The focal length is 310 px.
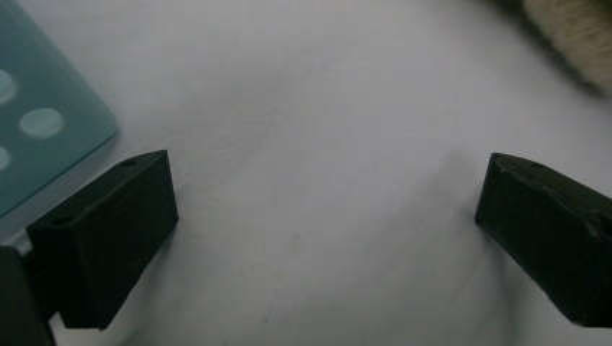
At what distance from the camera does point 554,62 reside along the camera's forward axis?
126 millimetres

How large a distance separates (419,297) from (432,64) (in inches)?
3.45

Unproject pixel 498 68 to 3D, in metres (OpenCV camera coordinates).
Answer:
(0.076, -0.042, 0.123)

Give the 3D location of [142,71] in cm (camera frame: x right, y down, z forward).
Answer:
(-6.2, -3.9, 11.8)

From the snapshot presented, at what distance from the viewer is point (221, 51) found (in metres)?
0.123

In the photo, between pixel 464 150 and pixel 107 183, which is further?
pixel 464 150

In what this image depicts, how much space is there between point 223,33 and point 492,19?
115mm

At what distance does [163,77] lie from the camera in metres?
0.117

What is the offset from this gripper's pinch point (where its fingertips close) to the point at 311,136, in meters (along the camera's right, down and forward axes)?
(-0.003, -0.008, 0.001)

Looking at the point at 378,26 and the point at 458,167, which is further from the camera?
the point at 378,26

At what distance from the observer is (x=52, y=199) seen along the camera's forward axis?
0.319ft

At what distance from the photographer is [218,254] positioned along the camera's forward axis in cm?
9.2

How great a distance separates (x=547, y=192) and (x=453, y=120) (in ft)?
0.187

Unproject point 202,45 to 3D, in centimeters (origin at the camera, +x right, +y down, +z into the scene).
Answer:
(-4.1, -5.1, 12.4)

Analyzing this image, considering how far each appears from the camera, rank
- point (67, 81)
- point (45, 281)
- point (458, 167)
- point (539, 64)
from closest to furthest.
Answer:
1. point (45, 281)
2. point (67, 81)
3. point (458, 167)
4. point (539, 64)

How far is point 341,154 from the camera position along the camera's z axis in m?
0.106

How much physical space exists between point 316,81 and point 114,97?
0.074m

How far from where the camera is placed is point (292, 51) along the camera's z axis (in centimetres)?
12.3

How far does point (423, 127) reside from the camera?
111 mm

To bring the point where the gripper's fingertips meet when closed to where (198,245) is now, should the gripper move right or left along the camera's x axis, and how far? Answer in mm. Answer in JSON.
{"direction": "left", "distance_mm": 37}

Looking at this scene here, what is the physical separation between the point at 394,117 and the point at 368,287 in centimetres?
5.9

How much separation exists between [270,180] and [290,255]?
0.081ft

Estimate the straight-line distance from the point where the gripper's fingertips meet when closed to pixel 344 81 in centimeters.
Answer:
3.3

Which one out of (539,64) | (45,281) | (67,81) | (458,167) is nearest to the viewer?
(45,281)

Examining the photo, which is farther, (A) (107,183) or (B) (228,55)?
(B) (228,55)

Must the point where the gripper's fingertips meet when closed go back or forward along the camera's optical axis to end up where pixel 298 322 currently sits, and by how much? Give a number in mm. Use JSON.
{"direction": "back", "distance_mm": 22}

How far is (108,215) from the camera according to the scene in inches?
2.42
